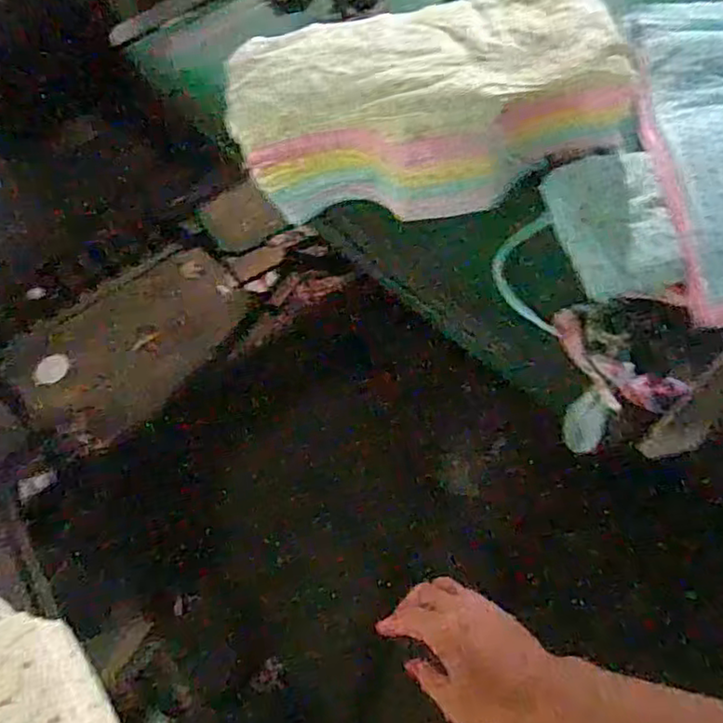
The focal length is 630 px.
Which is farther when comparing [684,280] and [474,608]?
[684,280]

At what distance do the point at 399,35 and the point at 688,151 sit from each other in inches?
17.07

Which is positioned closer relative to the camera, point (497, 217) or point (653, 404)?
point (653, 404)

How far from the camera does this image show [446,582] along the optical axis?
2.027 ft

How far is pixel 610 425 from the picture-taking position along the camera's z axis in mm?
741

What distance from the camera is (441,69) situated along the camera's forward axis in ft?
2.613

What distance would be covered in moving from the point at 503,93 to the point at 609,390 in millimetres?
384

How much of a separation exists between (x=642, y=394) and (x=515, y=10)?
560 millimetres

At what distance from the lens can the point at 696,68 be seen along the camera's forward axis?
37.93 inches

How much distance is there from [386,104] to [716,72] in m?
0.574

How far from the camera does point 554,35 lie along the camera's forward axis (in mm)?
811

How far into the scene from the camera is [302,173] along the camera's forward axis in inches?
35.01

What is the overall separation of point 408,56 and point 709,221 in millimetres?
444

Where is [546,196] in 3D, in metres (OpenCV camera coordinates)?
(0.257, -0.231, 0.854)

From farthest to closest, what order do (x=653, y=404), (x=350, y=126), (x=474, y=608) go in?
1. (x=350, y=126)
2. (x=653, y=404)
3. (x=474, y=608)

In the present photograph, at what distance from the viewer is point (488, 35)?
829 millimetres

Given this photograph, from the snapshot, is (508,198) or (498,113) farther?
(508,198)

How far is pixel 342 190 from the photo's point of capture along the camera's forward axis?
906 millimetres

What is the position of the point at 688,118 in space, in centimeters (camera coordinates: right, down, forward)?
(48.0, -36.0, 89.4)

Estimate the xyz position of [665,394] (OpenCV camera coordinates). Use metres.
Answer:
(0.346, 0.033, 0.732)

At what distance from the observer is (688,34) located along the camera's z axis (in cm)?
99.3

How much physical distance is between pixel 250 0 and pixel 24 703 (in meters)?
1.267

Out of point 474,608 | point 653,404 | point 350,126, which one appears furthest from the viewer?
point 350,126
